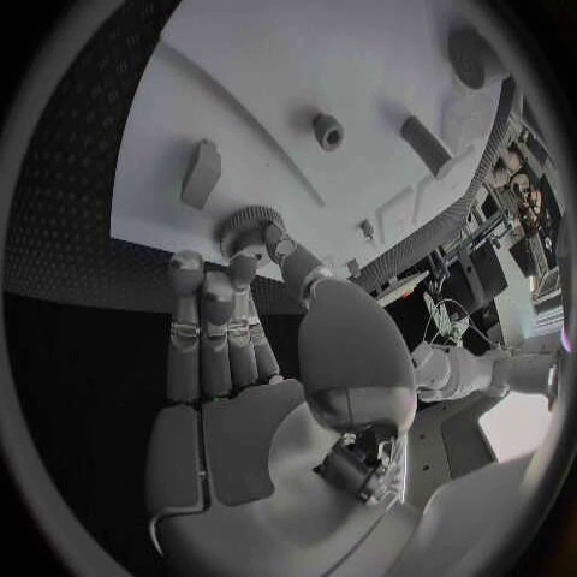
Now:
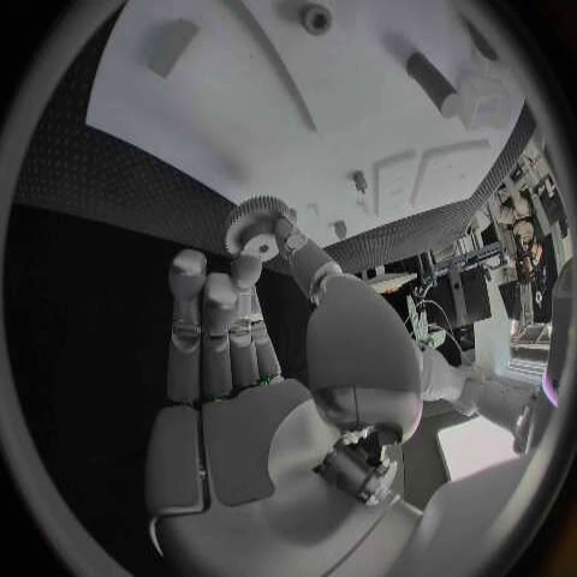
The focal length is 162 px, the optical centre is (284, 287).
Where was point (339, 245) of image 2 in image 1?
[353, 277]
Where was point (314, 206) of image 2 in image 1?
[328, 257]
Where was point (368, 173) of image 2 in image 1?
[373, 218]
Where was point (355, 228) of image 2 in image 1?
[366, 261]
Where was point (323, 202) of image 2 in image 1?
[336, 252]
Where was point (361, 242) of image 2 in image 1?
[372, 268]
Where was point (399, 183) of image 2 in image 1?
[400, 215]
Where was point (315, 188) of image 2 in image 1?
[328, 245]
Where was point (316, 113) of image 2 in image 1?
[327, 196]
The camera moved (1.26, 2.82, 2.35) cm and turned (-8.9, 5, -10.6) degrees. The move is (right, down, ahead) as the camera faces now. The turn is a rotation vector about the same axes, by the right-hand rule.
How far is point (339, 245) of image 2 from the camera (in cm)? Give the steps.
Same point in image 1: (353, 277)
Lens distortion: too large to triangulate
Depth by eye ≈ 36.3 cm
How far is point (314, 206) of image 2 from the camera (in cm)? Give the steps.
Same point in image 1: (328, 257)
Lens distortion: too large to triangulate
Depth by eye ≈ 20.7 cm
